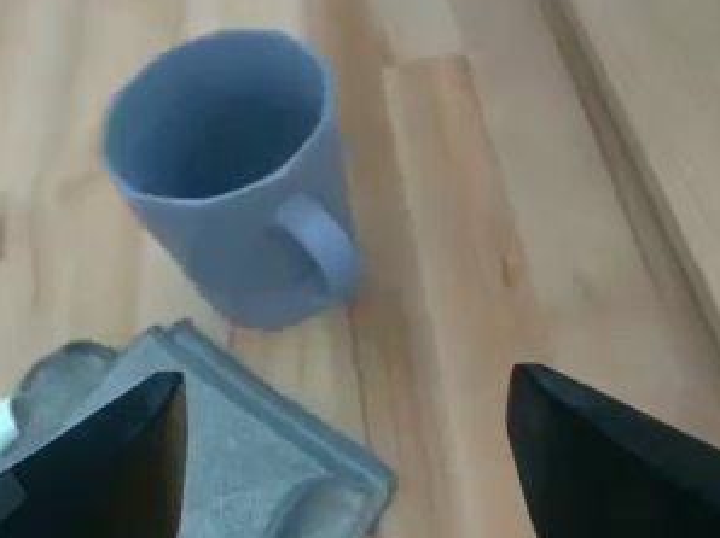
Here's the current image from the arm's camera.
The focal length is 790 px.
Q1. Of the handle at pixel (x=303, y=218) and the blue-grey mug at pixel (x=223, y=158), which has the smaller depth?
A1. The handle

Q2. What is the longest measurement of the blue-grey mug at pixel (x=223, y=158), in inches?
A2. 4.7 inches

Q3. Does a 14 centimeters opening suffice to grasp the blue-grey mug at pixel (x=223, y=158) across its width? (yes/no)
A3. Yes

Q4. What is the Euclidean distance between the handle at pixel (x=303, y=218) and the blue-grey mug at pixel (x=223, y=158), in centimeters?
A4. 9.0 centimeters

